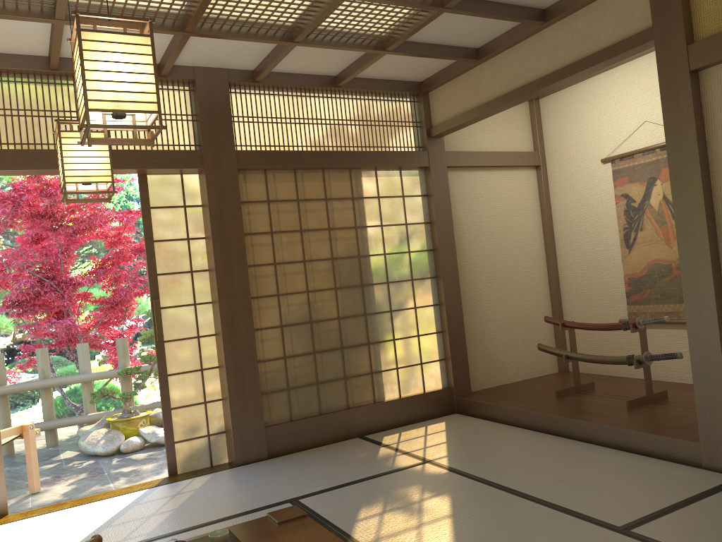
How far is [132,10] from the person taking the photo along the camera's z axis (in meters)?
3.68

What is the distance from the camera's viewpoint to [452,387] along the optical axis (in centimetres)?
563

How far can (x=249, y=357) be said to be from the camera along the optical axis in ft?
15.5

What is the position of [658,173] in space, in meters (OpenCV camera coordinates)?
(2.48, -0.82, 5.22)

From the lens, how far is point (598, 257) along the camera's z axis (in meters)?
5.85

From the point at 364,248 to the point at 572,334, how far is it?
1895 mm

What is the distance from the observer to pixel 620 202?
557 cm

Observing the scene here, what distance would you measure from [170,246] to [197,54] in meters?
1.41

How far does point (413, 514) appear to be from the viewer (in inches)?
131

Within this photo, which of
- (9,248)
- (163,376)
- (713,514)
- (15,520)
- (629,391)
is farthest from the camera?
(9,248)

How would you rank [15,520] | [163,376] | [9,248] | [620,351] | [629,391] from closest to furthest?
1. [15,520]
2. [163,376]
3. [629,391]
4. [620,351]
5. [9,248]

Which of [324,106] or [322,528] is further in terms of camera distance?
[324,106]

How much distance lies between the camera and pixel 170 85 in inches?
184

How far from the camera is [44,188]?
642cm

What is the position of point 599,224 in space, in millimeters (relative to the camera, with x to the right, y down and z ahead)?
(2218, -429, 5810)

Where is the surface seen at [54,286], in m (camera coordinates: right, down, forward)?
(-3.35, 0.17, 6.83)

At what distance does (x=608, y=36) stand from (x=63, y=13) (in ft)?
10.7

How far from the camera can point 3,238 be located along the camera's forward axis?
376 inches

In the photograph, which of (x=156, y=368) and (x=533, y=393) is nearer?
(x=533, y=393)

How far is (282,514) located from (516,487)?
1.59m

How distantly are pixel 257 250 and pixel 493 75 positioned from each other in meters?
2.31

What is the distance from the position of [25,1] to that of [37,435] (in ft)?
10.6

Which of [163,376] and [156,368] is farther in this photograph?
[156,368]
